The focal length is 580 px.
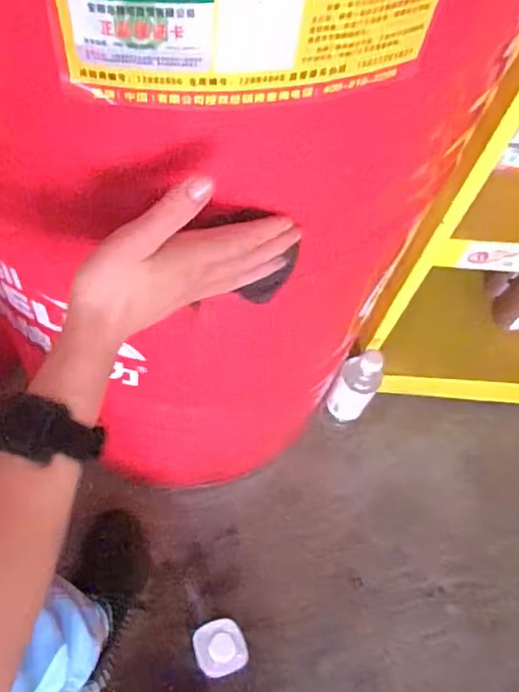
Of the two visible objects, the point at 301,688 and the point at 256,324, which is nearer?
the point at 256,324

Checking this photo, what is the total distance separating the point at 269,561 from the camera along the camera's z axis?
3.283ft

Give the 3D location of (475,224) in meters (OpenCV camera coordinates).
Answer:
(0.281, -0.161, 0.854)

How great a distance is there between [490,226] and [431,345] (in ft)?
0.91

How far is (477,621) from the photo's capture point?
1014 millimetres

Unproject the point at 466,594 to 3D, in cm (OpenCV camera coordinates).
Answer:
(33.2, 41.8, 103.7)

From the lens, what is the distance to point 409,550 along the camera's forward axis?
1.08 meters

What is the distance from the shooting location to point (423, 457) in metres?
1.18

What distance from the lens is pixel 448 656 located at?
96.6 centimetres

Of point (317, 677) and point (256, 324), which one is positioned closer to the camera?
point (256, 324)

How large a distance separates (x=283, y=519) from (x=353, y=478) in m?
0.16

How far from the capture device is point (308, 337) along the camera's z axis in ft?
2.36

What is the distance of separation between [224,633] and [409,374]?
55.2 cm

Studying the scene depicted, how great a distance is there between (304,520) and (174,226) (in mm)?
820

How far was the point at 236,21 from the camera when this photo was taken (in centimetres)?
29.7

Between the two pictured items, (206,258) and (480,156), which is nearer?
(206,258)

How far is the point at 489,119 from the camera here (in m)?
0.59

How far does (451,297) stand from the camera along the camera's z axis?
3.623ft

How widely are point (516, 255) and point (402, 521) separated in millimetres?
544

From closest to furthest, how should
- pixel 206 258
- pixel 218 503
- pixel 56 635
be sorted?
pixel 206 258 < pixel 56 635 < pixel 218 503

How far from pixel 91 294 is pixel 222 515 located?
2.499 feet

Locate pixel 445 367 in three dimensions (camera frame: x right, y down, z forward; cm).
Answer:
(31.0, 4.1, 108.6)

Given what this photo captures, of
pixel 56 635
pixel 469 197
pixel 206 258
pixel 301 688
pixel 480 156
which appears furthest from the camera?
pixel 301 688
